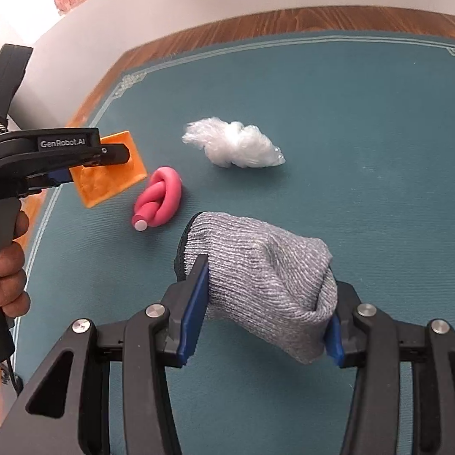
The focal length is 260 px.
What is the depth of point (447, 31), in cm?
35.7
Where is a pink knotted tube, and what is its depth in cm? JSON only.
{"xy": [160, 198], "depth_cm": 24.3}
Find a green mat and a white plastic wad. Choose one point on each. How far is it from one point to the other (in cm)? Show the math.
Green mat: pixel (392, 160), depth ≈ 22.7 cm
White plastic wad: pixel (236, 147), depth ≈ 22.0 cm
Difference across the image ≈ 14.9 cm
Depth difference = 22.7 - 22.0 = 0.7 cm
Straight-line distance = √(difference across the image² + depth difference²) = √(14.9² + 0.7²) = 14.9 cm
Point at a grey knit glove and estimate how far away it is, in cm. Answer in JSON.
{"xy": [265, 278], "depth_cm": 9.7}
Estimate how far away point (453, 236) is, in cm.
17.3
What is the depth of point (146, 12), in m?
0.523
